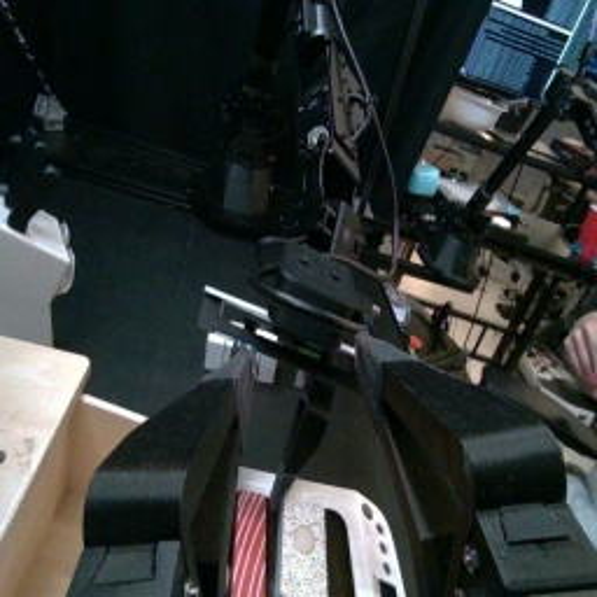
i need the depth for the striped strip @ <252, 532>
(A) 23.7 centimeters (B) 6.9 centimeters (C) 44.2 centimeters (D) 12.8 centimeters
(A)
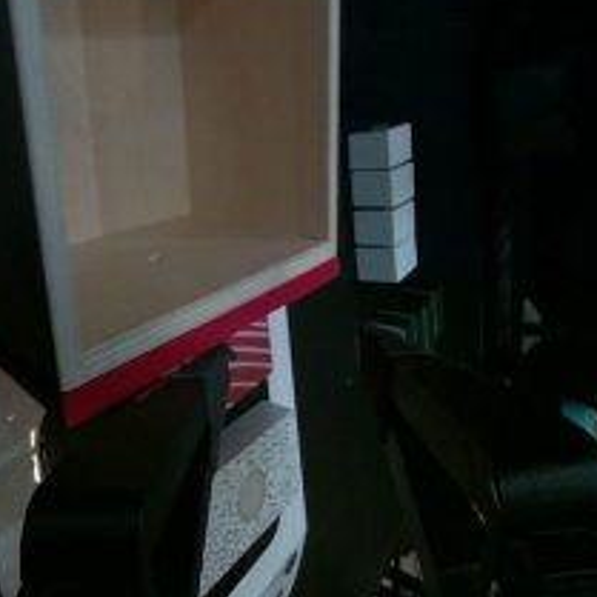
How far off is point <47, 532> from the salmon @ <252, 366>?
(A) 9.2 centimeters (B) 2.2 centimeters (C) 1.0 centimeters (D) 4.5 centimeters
(A)
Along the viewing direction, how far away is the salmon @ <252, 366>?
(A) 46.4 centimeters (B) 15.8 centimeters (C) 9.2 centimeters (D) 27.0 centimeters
(B)
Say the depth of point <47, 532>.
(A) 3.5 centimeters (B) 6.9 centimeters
(B)
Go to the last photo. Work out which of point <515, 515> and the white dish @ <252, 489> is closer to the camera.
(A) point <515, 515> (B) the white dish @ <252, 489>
(A)
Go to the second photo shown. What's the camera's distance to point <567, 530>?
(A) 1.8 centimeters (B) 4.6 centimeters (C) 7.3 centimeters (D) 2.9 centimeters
(C)
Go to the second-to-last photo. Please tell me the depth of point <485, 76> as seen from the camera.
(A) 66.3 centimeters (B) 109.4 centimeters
(B)
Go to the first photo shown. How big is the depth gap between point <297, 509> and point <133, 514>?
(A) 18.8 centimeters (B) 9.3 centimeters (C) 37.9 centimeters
(A)
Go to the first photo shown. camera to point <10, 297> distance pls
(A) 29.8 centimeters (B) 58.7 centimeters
(A)
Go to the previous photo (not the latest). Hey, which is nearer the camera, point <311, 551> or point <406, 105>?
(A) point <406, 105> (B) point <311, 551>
(B)
